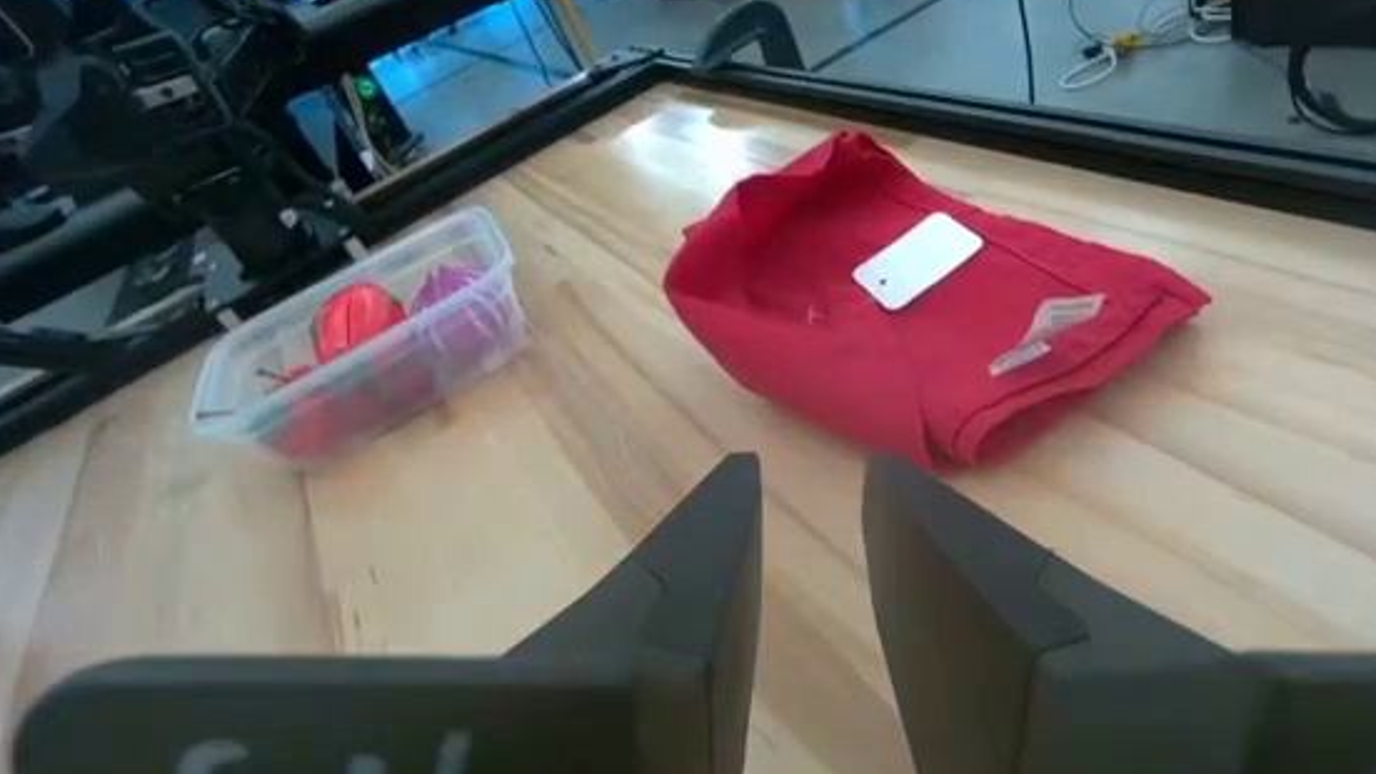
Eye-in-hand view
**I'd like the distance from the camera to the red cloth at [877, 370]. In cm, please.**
In camera coordinates, the red cloth at [877, 370] has a depth of 29.0cm.

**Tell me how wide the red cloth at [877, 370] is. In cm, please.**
The real width of the red cloth at [877, 370] is roughly 16.2cm.

